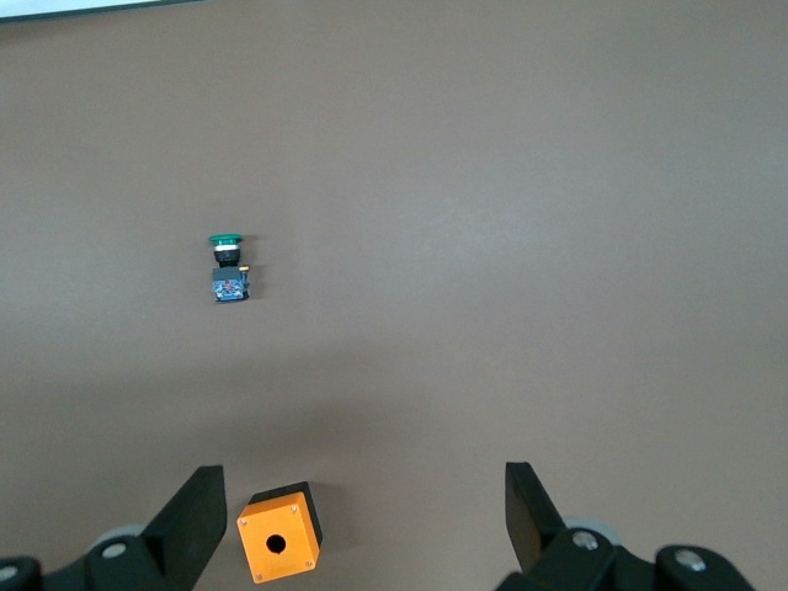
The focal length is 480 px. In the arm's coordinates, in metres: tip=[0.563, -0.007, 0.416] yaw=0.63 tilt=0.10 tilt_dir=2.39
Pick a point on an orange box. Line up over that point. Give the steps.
Orange box: at (277, 523)
Going straight down, the gripper lands at: (391, 339)
Gap right in the picture ≈ -0.132 m
Gap up in the picture ≈ -0.202 m
Picture right, in the arm's axes = (cos(yaw), sin(yaw)) = (cos(0.63), sin(0.63)) = (0.808, 0.589)
Picture up, in the arm's axes = (-sin(yaw), cos(yaw)) = (-0.589, 0.808)
Move = gap right × picture right + gap up × picture up = -0.132 × (0.808, 0.589) + (-0.202) × (-0.589, 0.808) = (0.012, -0.241) m
New position = tip + move = (0.563, -0.007) + (0.012, -0.241) = (0.575, -0.248) m
Distance to move = √(0.012² + (-0.241)²) = 0.241 m
Lined up before moving (within 0.02 m)? 0.241 ≥ 0.02, so no
